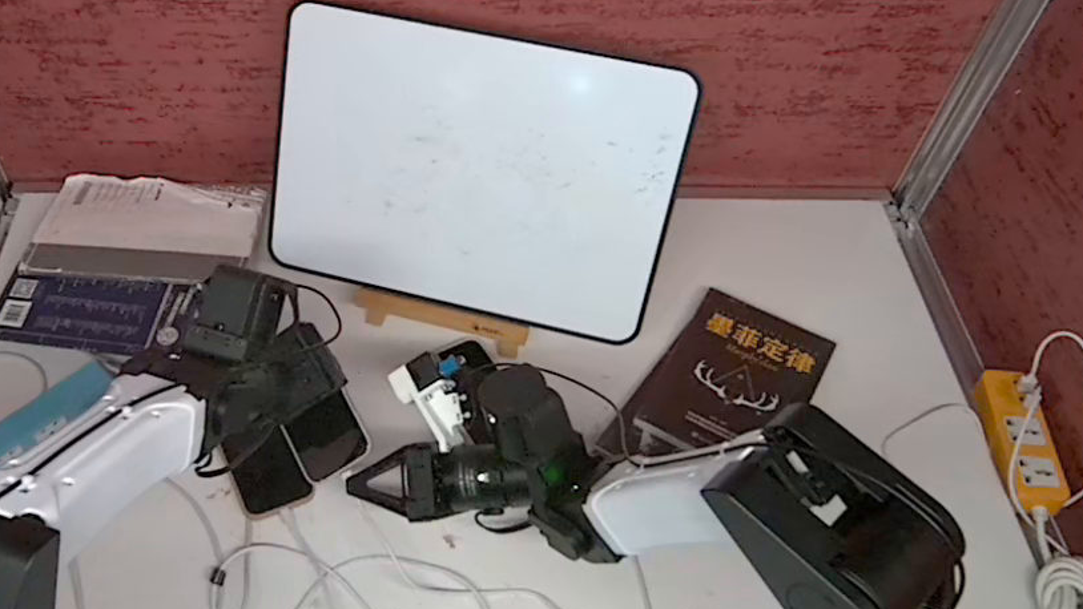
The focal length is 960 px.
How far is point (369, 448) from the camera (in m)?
0.899
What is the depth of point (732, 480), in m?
0.562
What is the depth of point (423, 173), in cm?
100.0
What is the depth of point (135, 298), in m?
1.086
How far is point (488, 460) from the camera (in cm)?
83.1
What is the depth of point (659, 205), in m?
0.959
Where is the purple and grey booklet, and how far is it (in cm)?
(108, 254), 111.9 cm
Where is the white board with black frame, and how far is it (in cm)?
(515, 178), 98.2 cm
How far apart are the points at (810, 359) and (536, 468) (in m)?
0.434
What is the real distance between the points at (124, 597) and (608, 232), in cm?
58.3
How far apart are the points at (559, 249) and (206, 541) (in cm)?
45.5
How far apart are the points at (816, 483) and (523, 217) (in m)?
0.448
